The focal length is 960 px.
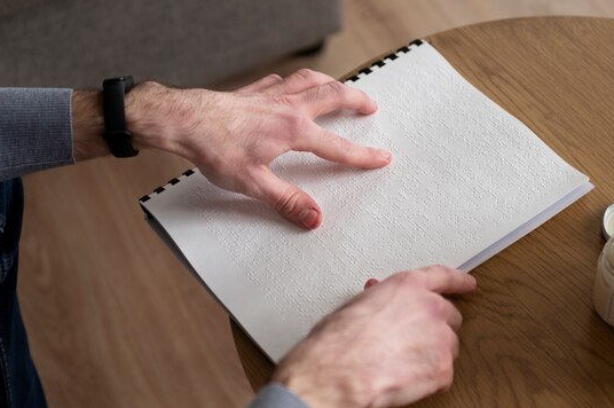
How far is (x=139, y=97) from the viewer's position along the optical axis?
1025mm

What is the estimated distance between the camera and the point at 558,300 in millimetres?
894

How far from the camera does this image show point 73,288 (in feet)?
5.46

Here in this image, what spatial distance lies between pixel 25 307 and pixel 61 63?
434 millimetres

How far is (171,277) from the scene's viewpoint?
5.43 ft

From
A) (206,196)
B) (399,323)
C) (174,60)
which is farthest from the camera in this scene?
(174,60)

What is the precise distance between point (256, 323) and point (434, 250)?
19cm

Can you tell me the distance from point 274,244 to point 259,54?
0.97 m

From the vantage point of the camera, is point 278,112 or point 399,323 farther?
point 278,112

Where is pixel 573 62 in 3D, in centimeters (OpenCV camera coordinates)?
(30, -16, 107)

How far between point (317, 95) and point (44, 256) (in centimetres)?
86

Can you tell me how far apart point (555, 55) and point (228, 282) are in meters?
0.46

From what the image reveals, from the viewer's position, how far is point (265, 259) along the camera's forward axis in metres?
0.93

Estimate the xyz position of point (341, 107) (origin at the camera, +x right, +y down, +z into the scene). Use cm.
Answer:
(4, -10, 103)

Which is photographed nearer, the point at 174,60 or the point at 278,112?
the point at 278,112

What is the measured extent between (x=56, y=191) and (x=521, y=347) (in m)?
1.14

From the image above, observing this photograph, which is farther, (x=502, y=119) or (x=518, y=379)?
(x=502, y=119)

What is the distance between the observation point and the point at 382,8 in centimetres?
199

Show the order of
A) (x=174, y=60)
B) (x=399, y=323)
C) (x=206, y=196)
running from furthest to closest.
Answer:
1. (x=174, y=60)
2. (x=206, y=196)
3. (x=399, y=323)

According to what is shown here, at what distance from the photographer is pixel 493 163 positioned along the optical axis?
3.21 ft

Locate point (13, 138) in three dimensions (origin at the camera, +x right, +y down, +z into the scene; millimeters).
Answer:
(-306, -69, 995)

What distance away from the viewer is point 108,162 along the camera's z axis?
180 centimetres

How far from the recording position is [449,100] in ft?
3.42
